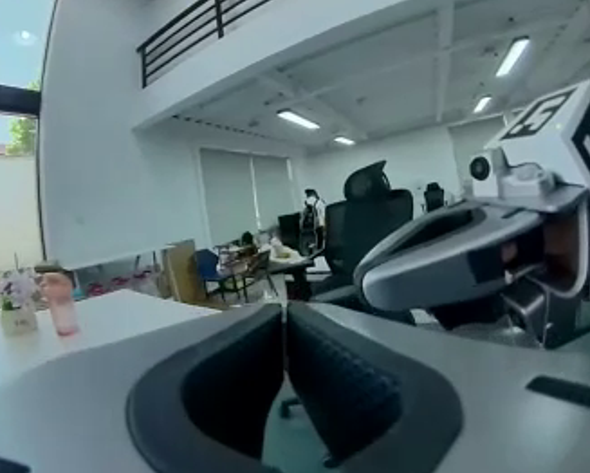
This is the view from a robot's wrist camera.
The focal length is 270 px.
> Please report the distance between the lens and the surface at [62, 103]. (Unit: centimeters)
232.1 centimeters
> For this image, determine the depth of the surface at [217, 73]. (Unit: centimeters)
233.2 centimeters
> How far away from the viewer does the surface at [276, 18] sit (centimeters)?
189.6 centimeters
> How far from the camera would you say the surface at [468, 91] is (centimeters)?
407.9 centimeters
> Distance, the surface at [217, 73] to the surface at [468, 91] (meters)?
4.500 meters
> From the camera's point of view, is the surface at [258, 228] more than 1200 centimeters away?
No
